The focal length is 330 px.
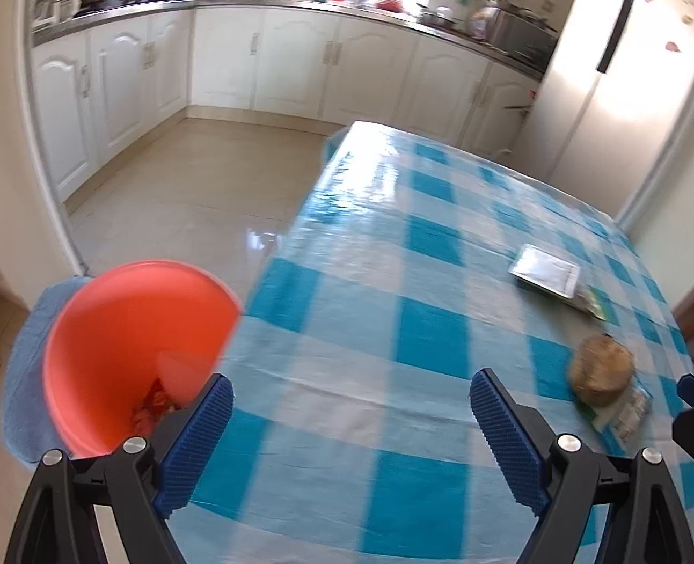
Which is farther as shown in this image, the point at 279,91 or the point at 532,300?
the point at 279,91

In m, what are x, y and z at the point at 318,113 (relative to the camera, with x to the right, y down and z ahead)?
(-0.164, -0.942, 1.670)

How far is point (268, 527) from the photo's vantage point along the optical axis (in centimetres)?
11.7

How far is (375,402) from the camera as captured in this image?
17.5 centimetres

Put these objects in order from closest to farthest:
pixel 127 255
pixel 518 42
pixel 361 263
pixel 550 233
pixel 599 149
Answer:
pixel 361 263 → pixel 550 233 → pixel 599 149 → pixel 127 255 → pixel 518 42

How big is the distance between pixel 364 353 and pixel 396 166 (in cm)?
27.7

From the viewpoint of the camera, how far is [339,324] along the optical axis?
208 millimetres

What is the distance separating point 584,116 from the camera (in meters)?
0.800

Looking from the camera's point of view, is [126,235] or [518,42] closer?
[126,235]

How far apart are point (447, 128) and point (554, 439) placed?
6.203ft

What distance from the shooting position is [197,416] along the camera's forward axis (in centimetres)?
8.2

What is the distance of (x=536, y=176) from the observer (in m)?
1.099

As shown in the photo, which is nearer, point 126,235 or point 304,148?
point 126,235

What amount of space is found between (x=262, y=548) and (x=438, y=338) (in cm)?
16.9

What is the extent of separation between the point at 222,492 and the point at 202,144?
1.730 meters

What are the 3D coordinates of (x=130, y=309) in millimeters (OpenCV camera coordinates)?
(-237, 29, 305)

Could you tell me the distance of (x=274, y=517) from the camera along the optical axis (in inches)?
4.75

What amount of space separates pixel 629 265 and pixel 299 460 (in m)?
0.576

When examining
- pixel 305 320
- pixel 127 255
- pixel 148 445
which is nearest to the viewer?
pixel 148 445

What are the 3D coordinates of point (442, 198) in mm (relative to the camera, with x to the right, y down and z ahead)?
(110, -97, 362)

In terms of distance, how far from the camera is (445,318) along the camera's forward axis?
0.756 feet

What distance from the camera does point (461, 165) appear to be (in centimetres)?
45.6

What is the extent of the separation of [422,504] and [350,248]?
0.625 feet
